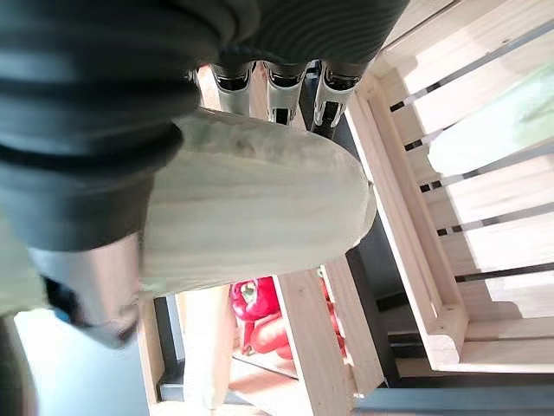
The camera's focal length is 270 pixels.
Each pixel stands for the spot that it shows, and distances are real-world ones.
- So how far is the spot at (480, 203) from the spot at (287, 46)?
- 0.483 m.
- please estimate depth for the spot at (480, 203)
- 0.429 m.
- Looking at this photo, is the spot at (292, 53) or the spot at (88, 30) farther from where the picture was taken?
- The spot at (292, 53).
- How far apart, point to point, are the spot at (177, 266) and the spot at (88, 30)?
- 0.066 m.
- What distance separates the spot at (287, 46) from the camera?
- 0.074 m.
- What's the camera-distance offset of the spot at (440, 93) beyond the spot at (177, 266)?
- 0.373 m.
